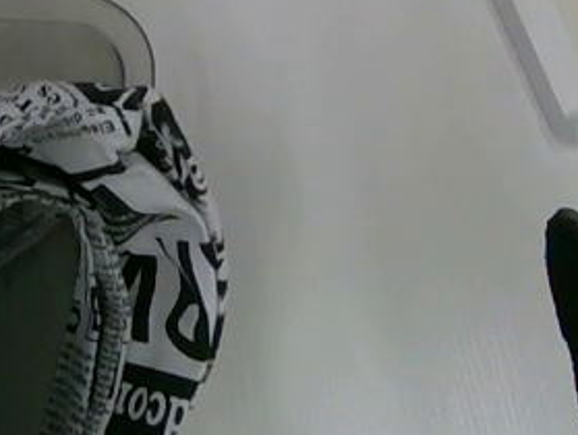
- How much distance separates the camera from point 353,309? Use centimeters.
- 46.8 cm
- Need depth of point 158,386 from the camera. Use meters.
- 0.339 m
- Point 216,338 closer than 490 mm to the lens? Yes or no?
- yes
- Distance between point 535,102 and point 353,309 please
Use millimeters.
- 183 mm
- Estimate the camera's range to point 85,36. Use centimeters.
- 39.3 cm
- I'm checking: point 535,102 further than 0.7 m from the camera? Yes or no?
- no
